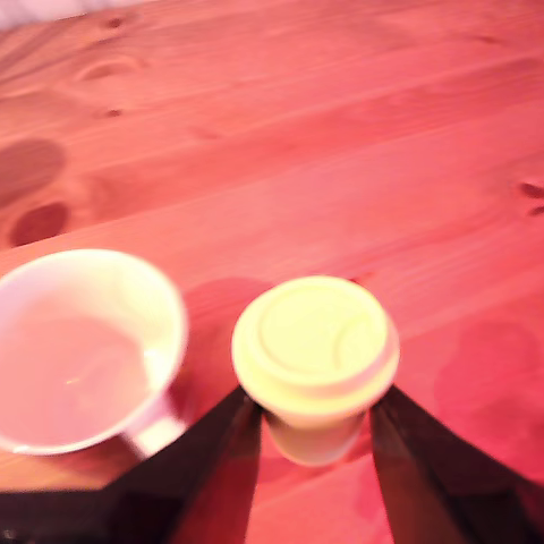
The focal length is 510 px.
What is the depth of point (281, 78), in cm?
39.6
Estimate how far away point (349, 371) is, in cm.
9.1
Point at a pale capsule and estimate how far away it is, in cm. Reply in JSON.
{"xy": [314, 353], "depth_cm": 9.5}
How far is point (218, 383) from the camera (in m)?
0.26
